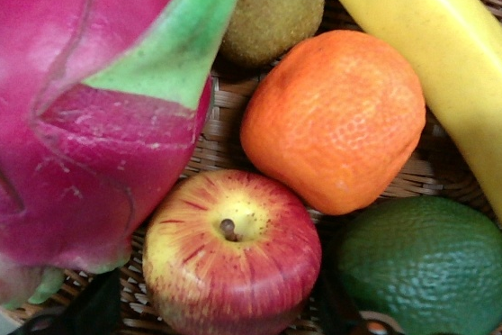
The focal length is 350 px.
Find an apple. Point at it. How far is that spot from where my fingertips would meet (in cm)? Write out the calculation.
Where the fingertips would meet: pixel (220, 291), depth ≈ 16.4 cm
Apple: pixel (232, 248), depth ≈ 12.4 cm
Forward = object depth - fingertip depth = 12.4 - 16.4 = -4.0 cm
Right of the fingertips ≈ 0.7 cm
Down from the fingertips ≈ -3.1 cm
Distance = √(forward² + right² + down²) = √((-4.0)² + 0.7² + (-3.1)²) = 5.1 cm
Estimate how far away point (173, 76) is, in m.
0.093
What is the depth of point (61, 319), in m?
0.112
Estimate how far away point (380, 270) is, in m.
0.134
